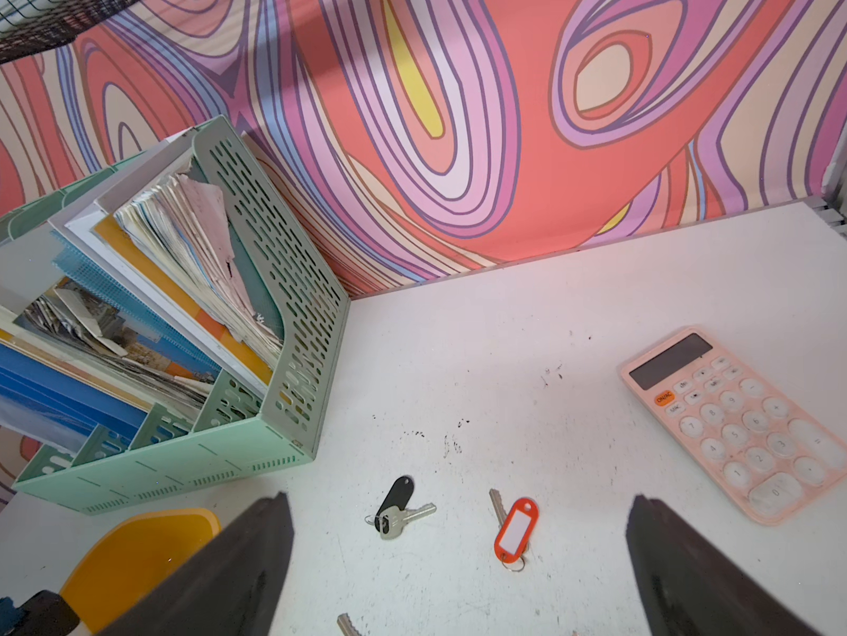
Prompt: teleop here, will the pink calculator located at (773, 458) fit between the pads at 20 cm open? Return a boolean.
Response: True

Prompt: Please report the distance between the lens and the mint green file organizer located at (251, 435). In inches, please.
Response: 14.2 in

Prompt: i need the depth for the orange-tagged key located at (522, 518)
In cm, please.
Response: 29.6 cm

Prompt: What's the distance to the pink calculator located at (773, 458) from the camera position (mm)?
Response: 263 mm

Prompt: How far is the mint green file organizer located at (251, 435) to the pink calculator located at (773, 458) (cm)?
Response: 45.7 cm

